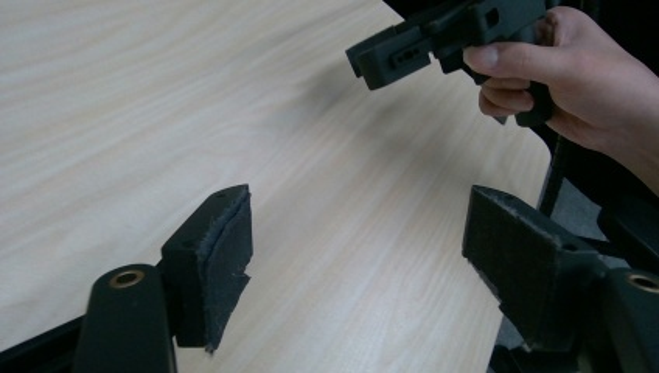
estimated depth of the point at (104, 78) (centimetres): 23.1
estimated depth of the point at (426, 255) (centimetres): 26.4
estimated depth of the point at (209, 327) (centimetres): 6.8
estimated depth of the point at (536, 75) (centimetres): 21.0
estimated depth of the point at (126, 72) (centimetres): 24.0
